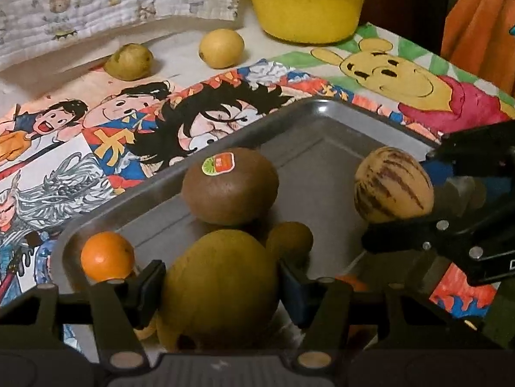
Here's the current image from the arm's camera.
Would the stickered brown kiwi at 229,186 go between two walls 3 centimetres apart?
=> no
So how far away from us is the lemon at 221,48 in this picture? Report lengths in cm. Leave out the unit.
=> 39.1
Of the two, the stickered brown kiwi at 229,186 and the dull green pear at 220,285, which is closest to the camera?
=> dull green pear
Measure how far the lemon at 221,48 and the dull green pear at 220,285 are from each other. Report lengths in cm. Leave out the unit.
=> 34.8
